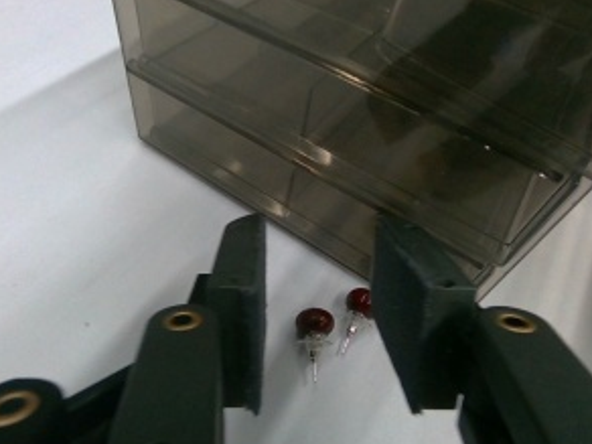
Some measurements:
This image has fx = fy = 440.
* **greater camera distance (the surface at 187,1, the surface at 17,155):** the surface at 17,155
* **viewer distance to the surface at 542,98:** 8.2 centimeters
* **camera depth of the surface at 542,315:** 15.2 centimeters
* **the surface at 69,140 z distance from camera:** 16.7 centimeters
* **the surface at 71,299 observed depth:** 13.0 centimeters
